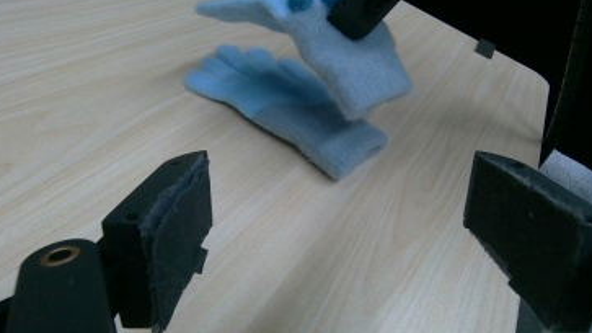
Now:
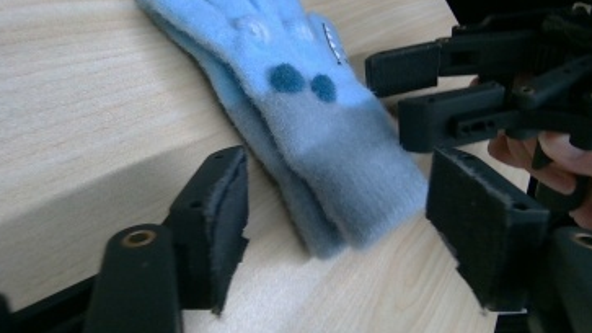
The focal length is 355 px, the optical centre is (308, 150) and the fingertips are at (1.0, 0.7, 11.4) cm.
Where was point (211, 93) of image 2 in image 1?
[241, 117]
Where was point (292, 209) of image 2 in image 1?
[310, 155]
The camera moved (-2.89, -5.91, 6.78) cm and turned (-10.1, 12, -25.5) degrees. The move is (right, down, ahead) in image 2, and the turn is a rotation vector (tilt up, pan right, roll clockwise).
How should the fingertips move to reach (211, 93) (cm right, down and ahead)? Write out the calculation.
Same point in image 1: (241, 117)
Lens distortion: small
Corrected for the turn = (241, 117) rotated by (10.1, -12, 25.5) degrees = (196, 4)
Disparity in y = 4 − 93 = -89 px
Pixels from centre = 4 − 150 = -146 px
Depth = (focal length × move down − pixels from centre × move ahead) / disparity = (355 × (-5.91) − (-146) × 6.78) / (-89) = (-2098.05 − (-989.88)) / (-89) = -1108.17 / (-89) = 12.5 cm
Right of the camera = (x − centre x) × depth / focal length = (211 − 308) × 12.5 / 355 = -3.4 cm
Down from the camera = (y − centre y) × depth / focal length = (93 − 150) × 12.5 / 355 = -2.0 cm
Offset = (right, down, depth) − fingertips = (-3.4, -2.0, 12.5) − (1.0, 0.7, 11.4) = (-4.4, -2.7, 1.1) cm
Between the fingers? no
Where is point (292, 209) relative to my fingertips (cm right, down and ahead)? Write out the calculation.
Same point in image 1: (310, 155)
Lens distortion: small
Corrected for the turn = (310, 155) rotated by (10.1, -12, 25.5) degrees = (248, 77)
Disparity in y = 77 − 209 = -132 px
Pixels from centre = 77 − 150 = -73 px
Depth = (focal length × move down − pixels from centre × move ahead) / disparity = (355 × (-5.91) − (-73) × 6.78) / (-132) = (-2098.05 − (-494.94)) / (-132) = -1603.11 / (-132) = 12.1 cm
Right of the camera = (x − centre x) × depth / focal length = (292 − 308) × 12.1 / 355 = -0.5 cm
Down from the camera = (y − centre y) × depth / focal length = (209 − 150) × 12.1 / 355 = 2.0 cm
Offset = (right, down, depth) − fingertips = (-0.5, 2.0, 12.1) − (1.0, 0.7, 11.4) = (-1.5, 1.3, 0.7) cm
Between the fingers? maybe
